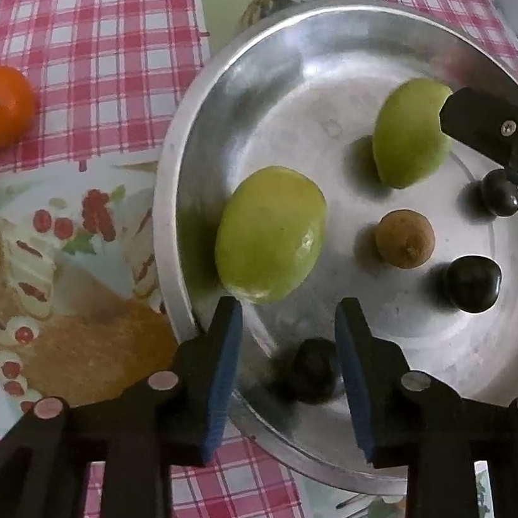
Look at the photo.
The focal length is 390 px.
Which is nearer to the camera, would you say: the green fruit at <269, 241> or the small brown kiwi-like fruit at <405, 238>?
The green fruit.
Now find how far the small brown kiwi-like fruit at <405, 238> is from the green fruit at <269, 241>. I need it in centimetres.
6.2 centimetres.
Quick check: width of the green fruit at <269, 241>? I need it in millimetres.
37 millimetres.
